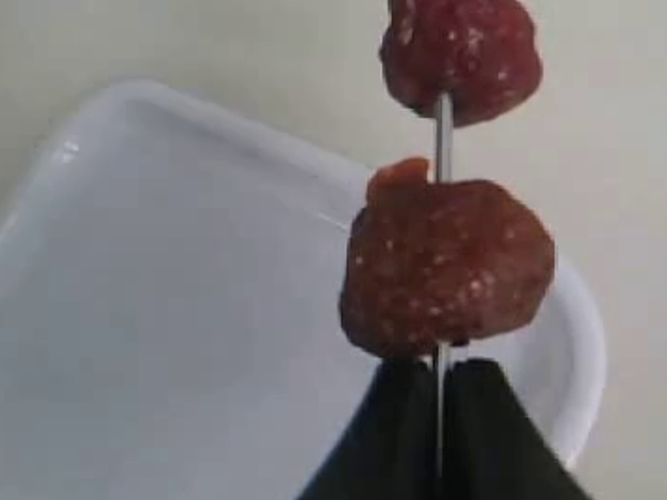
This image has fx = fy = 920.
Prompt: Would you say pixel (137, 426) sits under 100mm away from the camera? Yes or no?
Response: no

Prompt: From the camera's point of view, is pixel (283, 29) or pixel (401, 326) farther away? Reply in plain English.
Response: Between pixel (283, 29) and pixel (401, 326), the one that lies farther from the camera is pixel (283, 29).

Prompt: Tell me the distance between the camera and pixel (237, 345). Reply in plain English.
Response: Pixel (237, 345) appears at a camera distance of 232mm.

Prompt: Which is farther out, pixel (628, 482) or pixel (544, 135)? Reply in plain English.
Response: From the camera's viewpoint, the farther of pixel (628, 482) and pixel (544, 135) is pixel (544, 135).

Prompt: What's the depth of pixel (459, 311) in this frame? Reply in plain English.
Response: As far as I can tell, pixel (459, 311) is 102mm from the camera.

